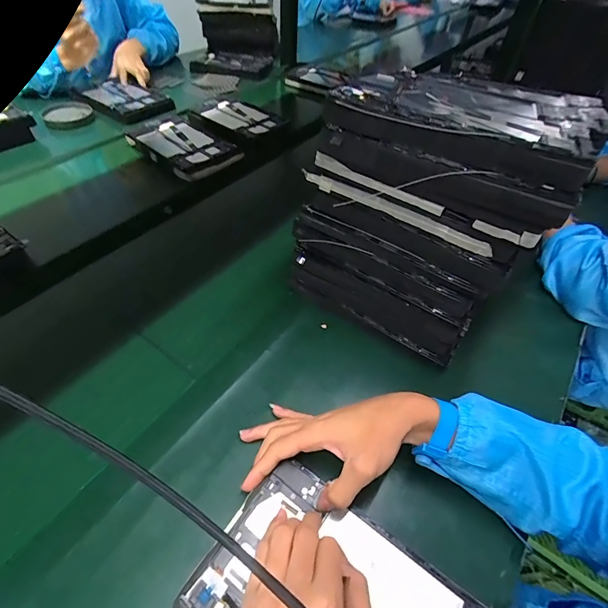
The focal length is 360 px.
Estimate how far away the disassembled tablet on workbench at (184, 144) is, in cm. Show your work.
Opposite edges: (125, 134), (243, 156)
Actual size ≈ 28.0 cm
Apparent size = √((243 − 125)² + (156 − 134)²) = 120 px
Distance = focal length × actual size / apparent size = 360 × 28.0 / 120 = 84.0 cm
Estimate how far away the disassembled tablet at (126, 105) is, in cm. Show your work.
Opposite edges: (80, 92), (169, 111)
Actual size ≈ 23.8 cm
Apparent size = √((169 − 80)² + (111 − 92)²) = 91 px
Distance = focal length × actual size / apparent size = 360 × 23.8 / 91 = 94.2 cm
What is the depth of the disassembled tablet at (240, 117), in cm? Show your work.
Opposite edges: (193, 111), (288, 123)
Actual size ≈ 24.6 cm
Apparent size = √((288 − 193)² + (123 − 111)²) = 96 px
Distance = focal length × actual size / apparent size = 360 × 24.6 / 96 = 92.2 cm
